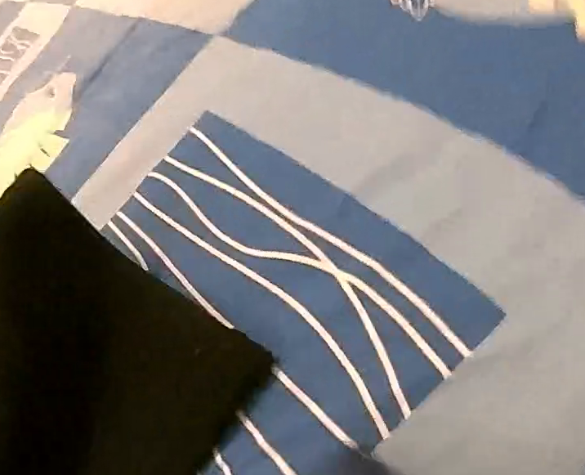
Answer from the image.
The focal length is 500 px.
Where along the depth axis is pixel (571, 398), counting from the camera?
9.8 centimetres
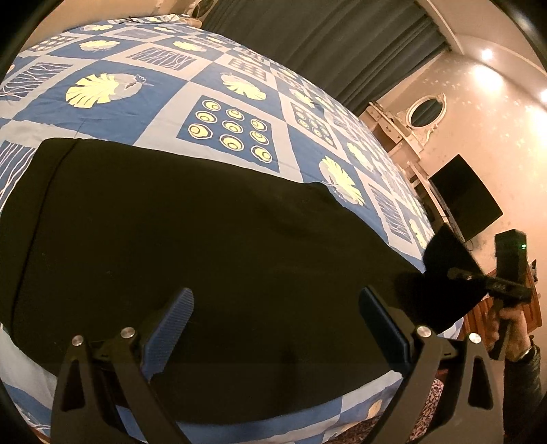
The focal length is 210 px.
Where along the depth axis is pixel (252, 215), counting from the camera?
17.4 centimetres
